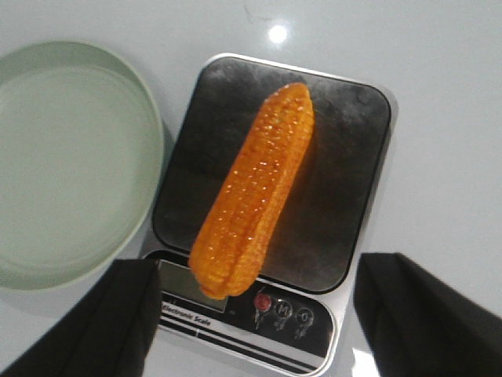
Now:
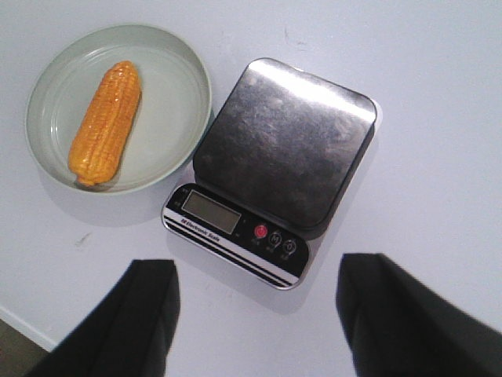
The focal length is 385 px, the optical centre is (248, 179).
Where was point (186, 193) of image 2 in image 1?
[154, 265]
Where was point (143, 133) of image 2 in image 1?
[86, 185]
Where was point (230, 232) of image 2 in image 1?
[222, 311]
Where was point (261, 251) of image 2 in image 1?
[268, 330]
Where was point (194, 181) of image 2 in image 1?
[161, 247]
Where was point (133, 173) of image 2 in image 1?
[84, 244]
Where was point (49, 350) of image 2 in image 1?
out of view
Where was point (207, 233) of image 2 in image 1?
[192, 317]
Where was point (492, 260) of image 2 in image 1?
out of view
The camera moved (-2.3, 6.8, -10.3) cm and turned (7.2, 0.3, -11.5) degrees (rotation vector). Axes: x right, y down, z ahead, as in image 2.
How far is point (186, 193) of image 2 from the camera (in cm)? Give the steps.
In image 1: (154, 265)
Lens distortion: small
Corrected for the turn = (154, 265) rotated by (-7.2, -0.3, 11.5) degrees = (128, 296)
Disparity in y = 296 - 193 = 103 px
Pixels from centre = 296 - 179 = 117 px
Depth = (focal length * move down - pixels from centre * move ahead) / disparity = (385 * 6.8 - 117 * (-10.3)) / 103 = (2618 - (-1205.1)) / 103 = 3823.1 / 103 = 37.1 cm
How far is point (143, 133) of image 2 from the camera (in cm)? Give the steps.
In image 1: (86, 185)
Lens distortion: small
Corrected for the turn = (86, 185) rotated by (-7.2, -0.3, 11.5) degrees = (80, 200)
Disparity in y = 200 - 133 = 67 px
Pixels from centre = 200 - 179 = 21 px
Depth = (focal length * move down - pixels from centre * move ahead) / disparity = (385 * 6.8 - 21 * (-10.3)) / 67 = (2618 - (-216.3)) / 67 = 2834.3 / 67 = 42.3 cm
